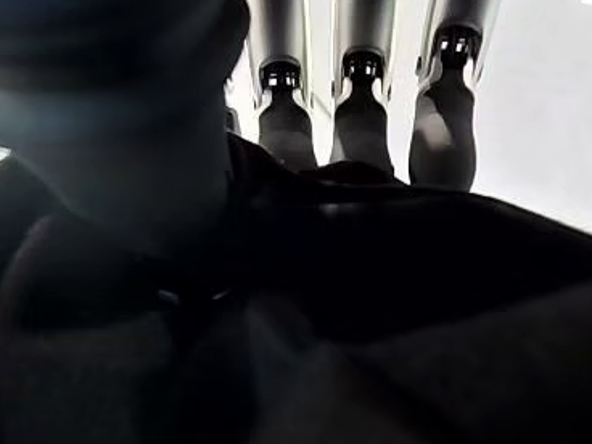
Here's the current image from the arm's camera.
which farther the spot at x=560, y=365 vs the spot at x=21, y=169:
spot at x=21, y=169
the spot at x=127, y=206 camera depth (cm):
7
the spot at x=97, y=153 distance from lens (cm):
6
